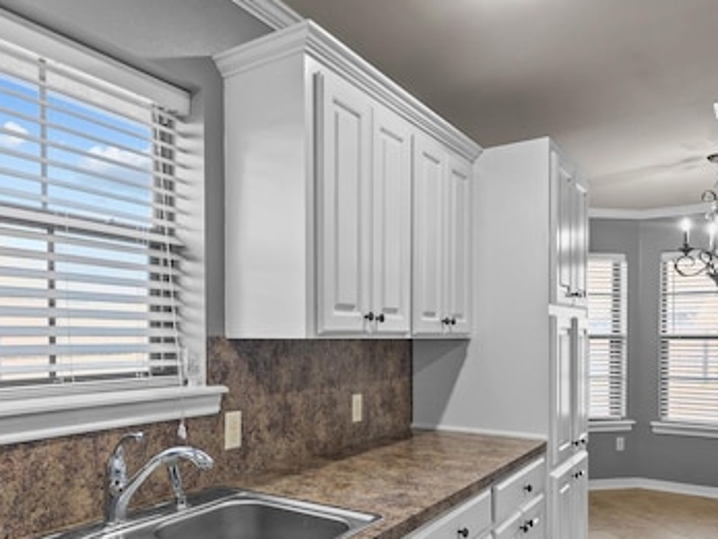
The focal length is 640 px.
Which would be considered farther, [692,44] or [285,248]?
[692,44]

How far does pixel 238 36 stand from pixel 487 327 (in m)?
1.63

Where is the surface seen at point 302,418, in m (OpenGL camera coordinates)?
(-0.22, -0.57, -2.38)

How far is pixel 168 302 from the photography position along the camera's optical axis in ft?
6.42

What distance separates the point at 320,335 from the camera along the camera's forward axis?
6.48 ft

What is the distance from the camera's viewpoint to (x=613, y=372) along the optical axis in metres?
5.98

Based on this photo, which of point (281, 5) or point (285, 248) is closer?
point (285, 248)

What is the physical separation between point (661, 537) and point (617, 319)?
6.87 feet

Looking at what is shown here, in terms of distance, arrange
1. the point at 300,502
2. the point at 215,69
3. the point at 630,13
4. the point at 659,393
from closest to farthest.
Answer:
the point at 300,502
the point at 215,69
the point at 630,13
the point at 659,393

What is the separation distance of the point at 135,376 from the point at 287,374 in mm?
625

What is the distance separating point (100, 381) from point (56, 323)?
0.68 ft

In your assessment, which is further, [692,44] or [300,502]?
[692,44]

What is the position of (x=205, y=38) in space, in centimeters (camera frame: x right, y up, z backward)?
(-50, 73, -210)

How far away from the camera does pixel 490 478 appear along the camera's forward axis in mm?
2158

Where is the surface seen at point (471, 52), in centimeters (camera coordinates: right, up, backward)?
(45, 88, -279)

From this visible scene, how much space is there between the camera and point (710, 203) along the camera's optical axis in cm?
572

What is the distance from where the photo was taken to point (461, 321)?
2.87 metres

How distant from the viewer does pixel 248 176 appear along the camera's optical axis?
205 centimetres

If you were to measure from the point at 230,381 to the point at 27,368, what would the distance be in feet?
2.21

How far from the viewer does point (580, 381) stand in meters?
3.29

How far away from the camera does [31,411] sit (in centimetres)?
142

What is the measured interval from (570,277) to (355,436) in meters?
1.33

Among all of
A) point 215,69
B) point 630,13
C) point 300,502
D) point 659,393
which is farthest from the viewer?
point 659,393
